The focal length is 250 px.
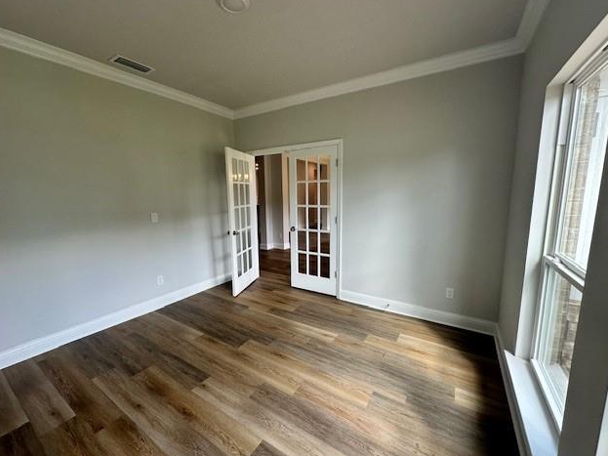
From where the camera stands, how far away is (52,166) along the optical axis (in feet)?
7.40

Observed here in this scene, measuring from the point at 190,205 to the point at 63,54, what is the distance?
5.96 feet

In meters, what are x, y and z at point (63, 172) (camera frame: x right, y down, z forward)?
(-2.20, -0.51, 2.33)

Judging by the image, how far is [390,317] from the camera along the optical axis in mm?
2815

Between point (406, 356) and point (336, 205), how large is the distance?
5.78 feet

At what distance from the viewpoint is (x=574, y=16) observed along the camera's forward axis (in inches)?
46.5

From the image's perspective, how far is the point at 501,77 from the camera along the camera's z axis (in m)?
2.20

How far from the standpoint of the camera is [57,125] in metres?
2.27

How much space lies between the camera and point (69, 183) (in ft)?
7.75

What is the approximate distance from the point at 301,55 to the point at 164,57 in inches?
49.6

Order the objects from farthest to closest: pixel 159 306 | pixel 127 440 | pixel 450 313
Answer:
1. pixel 159 306
2. pixel 450 313
3. pixel 127 440

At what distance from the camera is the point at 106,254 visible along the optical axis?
2.65 m

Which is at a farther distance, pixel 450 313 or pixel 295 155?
pixel 295 155

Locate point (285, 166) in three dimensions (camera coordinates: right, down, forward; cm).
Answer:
(-45, -150, 621)

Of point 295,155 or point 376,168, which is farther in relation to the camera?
point 295,155

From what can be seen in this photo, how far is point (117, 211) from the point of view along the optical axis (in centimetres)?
271

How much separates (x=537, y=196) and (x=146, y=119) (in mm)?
3687

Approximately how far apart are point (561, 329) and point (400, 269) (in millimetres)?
1426

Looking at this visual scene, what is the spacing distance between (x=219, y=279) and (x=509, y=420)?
350 centimetres

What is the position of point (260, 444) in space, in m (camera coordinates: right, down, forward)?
(-0.25, 1.21, 1.43)

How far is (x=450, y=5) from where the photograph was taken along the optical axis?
173cm

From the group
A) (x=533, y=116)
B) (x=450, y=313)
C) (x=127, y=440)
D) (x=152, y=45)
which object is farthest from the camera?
(x=450, y=313)

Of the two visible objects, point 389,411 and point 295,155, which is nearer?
point 389,411
